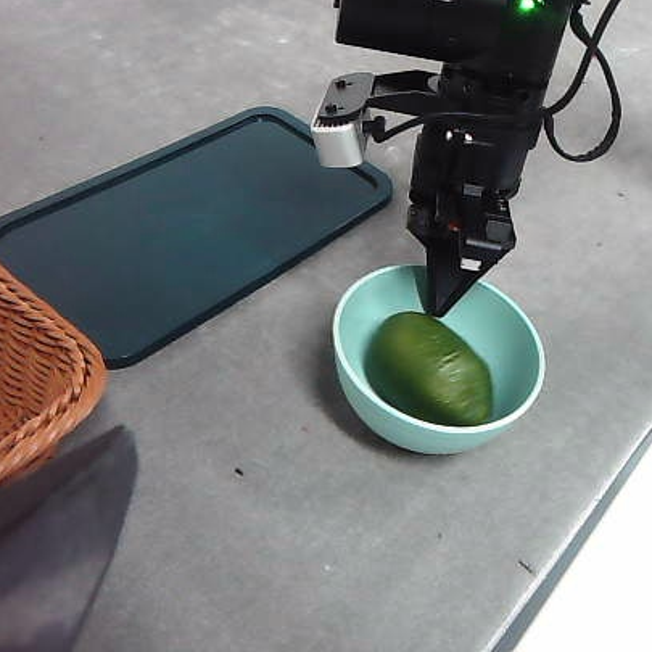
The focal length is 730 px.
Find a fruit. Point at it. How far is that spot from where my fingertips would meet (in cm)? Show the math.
Where the fingertips would meet: pixel (415, 442), depth ~ 12.3 cm
Fruit: pixel (432, 366), depth ~ 40.7 cm
Forward = object depth - fingertip depth = 40.7 - 12.3 = 28.4 cm
Right of the fingertips ~ 1.1 cm
Down from the fingertips ~ 2.6 cm
Total distance = sqrt(forward**2 + right**2 + down**2) = sqrt(28.4**2 + 1.1**2 + 2.6**2) = 28.5 cm
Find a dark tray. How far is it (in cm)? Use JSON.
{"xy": [189, 226], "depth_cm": 53.0}
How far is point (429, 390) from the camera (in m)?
0.40
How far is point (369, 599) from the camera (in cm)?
35.4
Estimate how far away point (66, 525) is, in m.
0.10
